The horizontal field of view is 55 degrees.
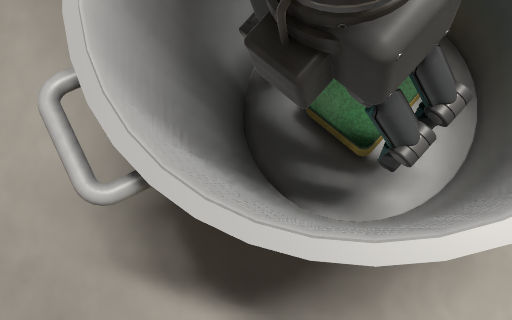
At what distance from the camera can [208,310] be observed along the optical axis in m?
0.388

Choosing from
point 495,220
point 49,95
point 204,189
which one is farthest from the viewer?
point 49,95

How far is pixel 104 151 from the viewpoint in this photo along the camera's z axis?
435 mm

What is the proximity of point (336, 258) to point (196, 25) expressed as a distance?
0.675ft

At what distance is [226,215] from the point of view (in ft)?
0.576

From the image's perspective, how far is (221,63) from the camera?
1.193 ft

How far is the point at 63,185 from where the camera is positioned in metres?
0.435

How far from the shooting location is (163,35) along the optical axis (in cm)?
28.0

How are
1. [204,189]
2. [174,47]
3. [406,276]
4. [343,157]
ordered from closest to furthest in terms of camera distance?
[204,189] < [174,47] < [406,276] < [343,157]

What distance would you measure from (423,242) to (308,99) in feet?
0.274

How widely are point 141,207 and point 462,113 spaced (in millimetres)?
272

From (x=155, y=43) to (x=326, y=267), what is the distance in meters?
0.214

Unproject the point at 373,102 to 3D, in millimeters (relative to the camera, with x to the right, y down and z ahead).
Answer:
(52, -26, 218)

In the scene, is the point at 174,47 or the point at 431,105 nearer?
the point at 431,105

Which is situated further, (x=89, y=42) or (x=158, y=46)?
(x=158, y=46)

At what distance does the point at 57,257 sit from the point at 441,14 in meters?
0.366

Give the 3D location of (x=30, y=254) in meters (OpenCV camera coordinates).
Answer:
(-0.197, 0.083, 0.427)

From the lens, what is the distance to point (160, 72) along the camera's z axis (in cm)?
26.8

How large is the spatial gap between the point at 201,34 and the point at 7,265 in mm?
273

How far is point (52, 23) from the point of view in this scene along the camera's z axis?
1.557 feet

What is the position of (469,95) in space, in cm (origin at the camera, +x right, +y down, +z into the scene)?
(11.5, -3.5, 26.2)

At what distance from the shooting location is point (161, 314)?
0.395m

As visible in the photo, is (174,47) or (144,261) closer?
(174,47)
